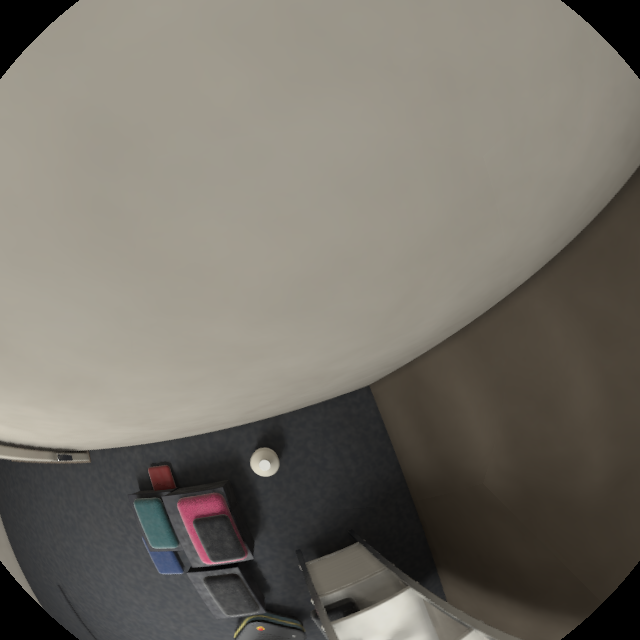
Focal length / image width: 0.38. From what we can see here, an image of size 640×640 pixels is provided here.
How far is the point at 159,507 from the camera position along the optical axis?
88.8cm

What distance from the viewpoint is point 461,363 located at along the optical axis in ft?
3.073

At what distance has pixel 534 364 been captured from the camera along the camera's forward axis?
594 mm

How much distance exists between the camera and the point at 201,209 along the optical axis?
0.335ft

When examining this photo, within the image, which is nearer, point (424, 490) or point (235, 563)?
point (235, 563)

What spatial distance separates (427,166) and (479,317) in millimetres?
895

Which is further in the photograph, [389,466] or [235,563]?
[389,466]

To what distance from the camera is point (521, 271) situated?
452 mm

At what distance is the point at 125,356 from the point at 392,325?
1.342ft

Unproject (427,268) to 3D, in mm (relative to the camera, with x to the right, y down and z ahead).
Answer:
(124, -60, 256)

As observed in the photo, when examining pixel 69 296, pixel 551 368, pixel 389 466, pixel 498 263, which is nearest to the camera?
pixel 69 296

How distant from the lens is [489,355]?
2.582 ft

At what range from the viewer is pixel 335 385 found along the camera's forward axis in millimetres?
986

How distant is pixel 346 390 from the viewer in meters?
1.485

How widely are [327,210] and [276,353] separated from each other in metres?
0.246

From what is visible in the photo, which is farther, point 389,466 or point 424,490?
point 389,466

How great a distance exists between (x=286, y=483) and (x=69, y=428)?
1.357 meters

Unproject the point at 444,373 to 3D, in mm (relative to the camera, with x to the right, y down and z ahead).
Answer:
(605, 260, 1047)

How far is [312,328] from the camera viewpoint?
0.301 metres

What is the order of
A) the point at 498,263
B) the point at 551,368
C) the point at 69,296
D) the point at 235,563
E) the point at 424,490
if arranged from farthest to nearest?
the point at 424,490 > the point at 235,563 > the point at 551,368 > the point at 498,263 > the point at 69,296

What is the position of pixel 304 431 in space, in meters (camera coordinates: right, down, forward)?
(-0.108, 0.776, 1.556)

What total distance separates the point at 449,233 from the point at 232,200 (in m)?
0.196

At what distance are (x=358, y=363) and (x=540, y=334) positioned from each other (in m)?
0.637
